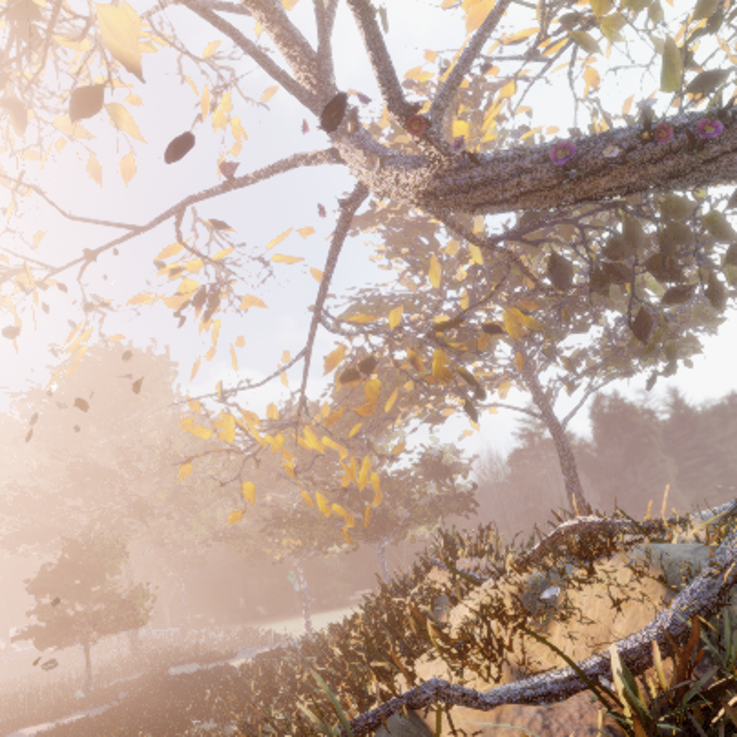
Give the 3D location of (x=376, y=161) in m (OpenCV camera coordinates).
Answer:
(0.08, -3.39, 9.96)

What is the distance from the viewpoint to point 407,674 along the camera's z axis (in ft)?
26.1

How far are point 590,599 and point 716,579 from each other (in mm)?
1813

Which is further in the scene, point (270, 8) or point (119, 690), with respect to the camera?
point (119, 690)

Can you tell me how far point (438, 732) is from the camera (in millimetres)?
4099

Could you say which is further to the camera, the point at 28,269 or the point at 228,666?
the point at 228,666

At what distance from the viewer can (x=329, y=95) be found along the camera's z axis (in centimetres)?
1247

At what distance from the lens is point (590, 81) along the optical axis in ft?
62.0

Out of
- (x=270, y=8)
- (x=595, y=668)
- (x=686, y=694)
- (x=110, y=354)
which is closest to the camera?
(x=686, y=694)

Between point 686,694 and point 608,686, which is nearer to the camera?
point 686,694

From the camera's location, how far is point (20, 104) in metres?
14.5

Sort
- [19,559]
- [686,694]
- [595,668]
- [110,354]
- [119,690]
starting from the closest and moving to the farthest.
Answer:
[686,694], [595,668], [119,690], [110,354], [19,559]

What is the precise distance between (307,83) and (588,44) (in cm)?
672

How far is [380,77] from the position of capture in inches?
354

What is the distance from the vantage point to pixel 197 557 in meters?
68.8

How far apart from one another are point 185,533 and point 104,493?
8.04m

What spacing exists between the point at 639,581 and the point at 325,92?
10.8 meters

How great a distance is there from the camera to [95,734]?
2105 centimetres

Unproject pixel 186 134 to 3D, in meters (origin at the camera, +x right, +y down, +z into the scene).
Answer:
(-1.50, -1.88, 4.76)

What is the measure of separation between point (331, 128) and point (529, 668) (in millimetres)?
6201

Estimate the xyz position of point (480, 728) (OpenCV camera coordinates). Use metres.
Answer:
(0.96, 3.16, 5.00)

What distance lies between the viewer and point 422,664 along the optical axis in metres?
10.1

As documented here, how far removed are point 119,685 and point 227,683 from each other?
1605cm
